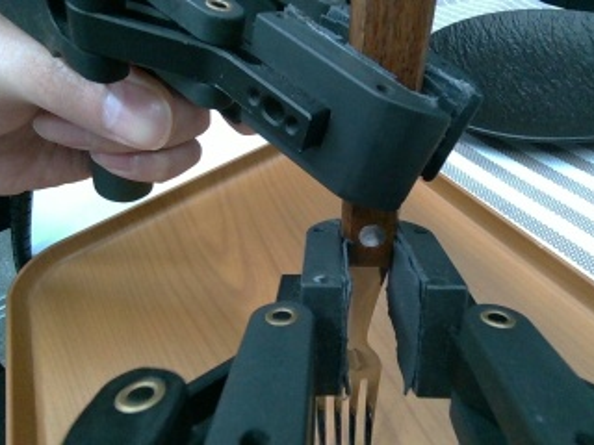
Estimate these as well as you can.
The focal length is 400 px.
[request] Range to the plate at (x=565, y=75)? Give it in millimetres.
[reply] around 309 mm
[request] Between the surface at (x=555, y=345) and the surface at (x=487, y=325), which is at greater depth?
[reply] the surface at (x=555, y=345)
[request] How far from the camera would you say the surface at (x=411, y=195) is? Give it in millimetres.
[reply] around 259 mm
